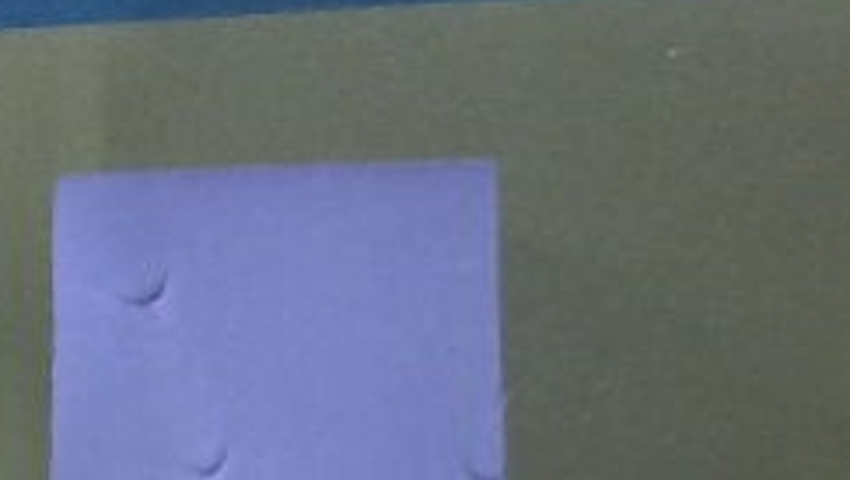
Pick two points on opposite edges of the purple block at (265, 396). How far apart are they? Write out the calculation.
Real size ~ 6.0 cm
Endpoints: (55, 403), (502, 389)
Size in the image = sqrt((502 - 55)**2 + (403 - 389)**2) = 447 px
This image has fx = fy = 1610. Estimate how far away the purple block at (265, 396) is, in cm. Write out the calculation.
Depth = focal length * real size / size in the image = 1610 * 6.0 / 447 = 21.6 cm
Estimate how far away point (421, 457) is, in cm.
21.0
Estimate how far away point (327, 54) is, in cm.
28.0
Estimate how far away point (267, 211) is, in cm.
21.8
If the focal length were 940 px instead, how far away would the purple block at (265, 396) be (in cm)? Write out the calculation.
Depth = focal length * real size / size in the image = 940 * 6.0 / 447 = 12.6 cm
